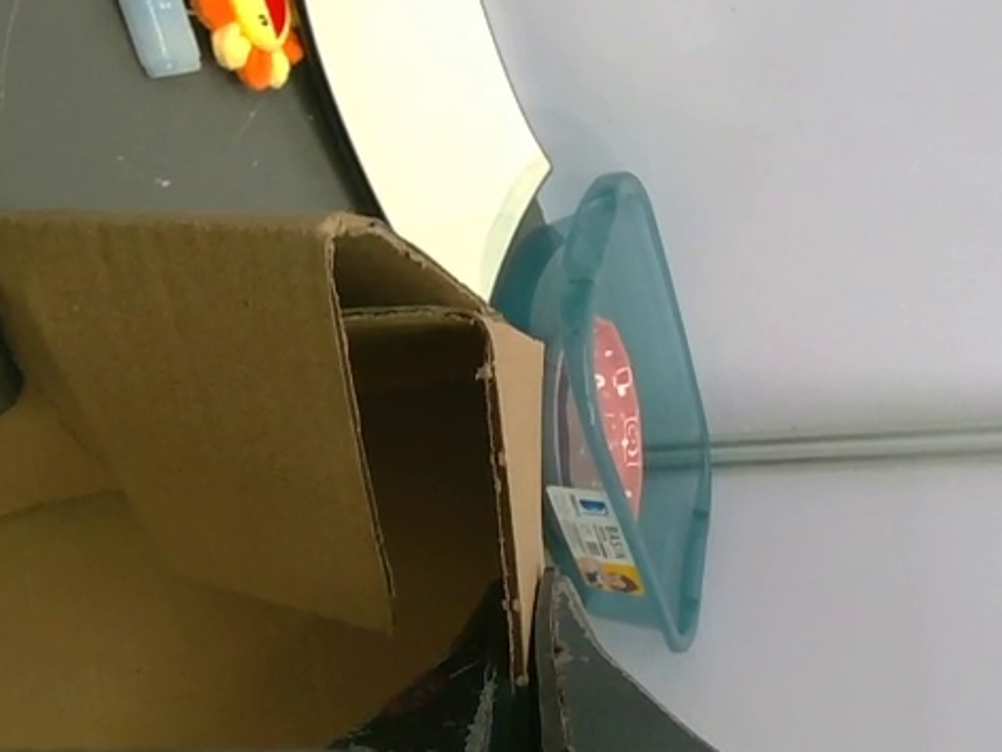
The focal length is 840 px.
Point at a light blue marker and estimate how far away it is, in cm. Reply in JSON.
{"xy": [153, 30], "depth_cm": 28.6}
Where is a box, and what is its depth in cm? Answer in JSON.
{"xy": [251, 491], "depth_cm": 12.7}
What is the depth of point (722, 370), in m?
0.789
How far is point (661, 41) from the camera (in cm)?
57.4
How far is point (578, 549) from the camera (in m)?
0.618
